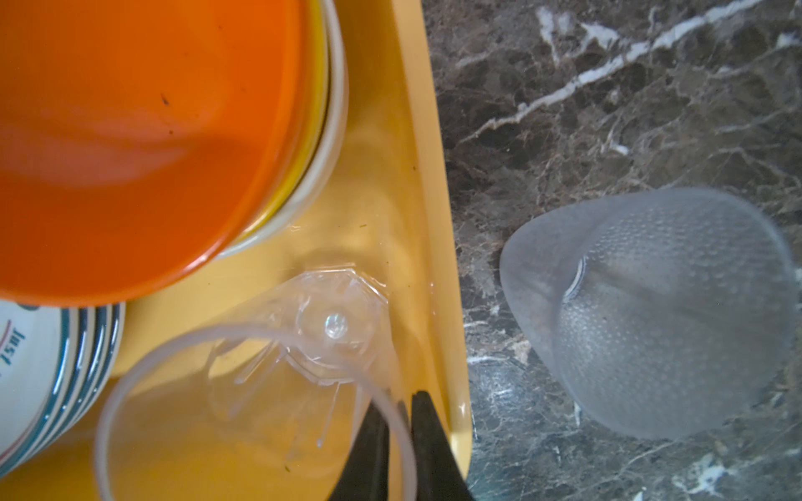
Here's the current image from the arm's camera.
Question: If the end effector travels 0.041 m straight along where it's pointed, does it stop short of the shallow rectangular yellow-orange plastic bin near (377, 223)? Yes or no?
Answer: Yes.

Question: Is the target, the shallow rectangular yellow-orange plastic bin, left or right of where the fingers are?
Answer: Confirmed: left.

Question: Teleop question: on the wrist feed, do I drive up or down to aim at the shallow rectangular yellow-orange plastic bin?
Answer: I'd say up.

